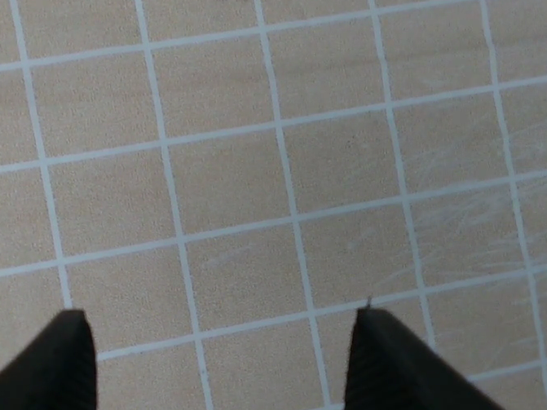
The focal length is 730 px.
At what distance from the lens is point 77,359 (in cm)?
10.0

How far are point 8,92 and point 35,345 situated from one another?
0.201 metres

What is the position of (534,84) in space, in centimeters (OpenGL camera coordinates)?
(11.1, 5.2, -32.7)

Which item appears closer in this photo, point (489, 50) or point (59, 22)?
point (59, 22)

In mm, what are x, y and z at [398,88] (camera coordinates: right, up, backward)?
(52, 49, -313)

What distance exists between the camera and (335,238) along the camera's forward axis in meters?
0.308

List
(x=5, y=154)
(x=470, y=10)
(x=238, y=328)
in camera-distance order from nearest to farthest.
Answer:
(x=5, y=154), (x=238, y=328), (x=470, y=10)

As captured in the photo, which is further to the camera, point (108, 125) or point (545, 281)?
point (545, 281)

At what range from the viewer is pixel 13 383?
8.8 centimetres

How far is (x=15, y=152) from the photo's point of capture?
0.912 feet

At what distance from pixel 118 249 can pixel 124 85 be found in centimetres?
6.5

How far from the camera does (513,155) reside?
32.5 centimetres

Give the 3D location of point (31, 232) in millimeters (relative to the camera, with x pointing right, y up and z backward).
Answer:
(-94, -11, -280)

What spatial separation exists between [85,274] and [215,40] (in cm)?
10.7

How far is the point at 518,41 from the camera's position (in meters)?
0.325

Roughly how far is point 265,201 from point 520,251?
11.3cm

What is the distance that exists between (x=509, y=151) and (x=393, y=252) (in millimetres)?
67

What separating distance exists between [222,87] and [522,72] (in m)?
0.130

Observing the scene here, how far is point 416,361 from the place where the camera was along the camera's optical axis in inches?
3.89

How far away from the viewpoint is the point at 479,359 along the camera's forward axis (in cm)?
32.3

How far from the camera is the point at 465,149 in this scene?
32.0 cm

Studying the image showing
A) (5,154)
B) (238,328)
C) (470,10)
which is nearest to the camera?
(5,154)

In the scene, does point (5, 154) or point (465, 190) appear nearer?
point (5, 154)
